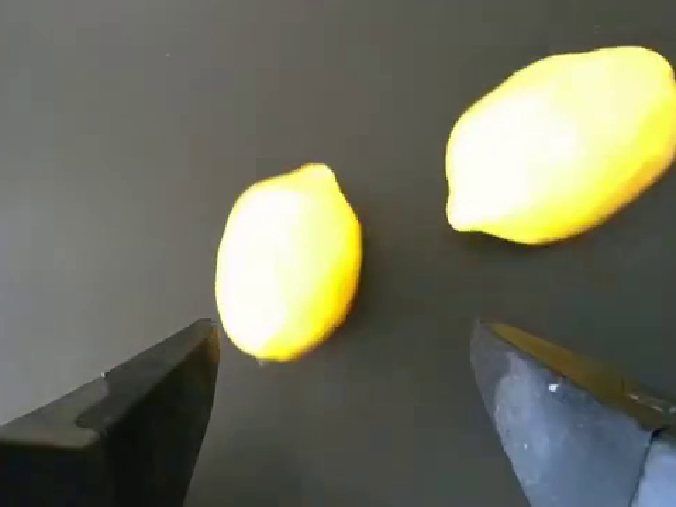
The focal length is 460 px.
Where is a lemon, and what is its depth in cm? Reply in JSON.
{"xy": [565, 141], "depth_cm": 11.3}
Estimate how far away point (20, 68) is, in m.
0.27
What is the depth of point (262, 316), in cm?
11.7
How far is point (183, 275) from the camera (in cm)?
20.8
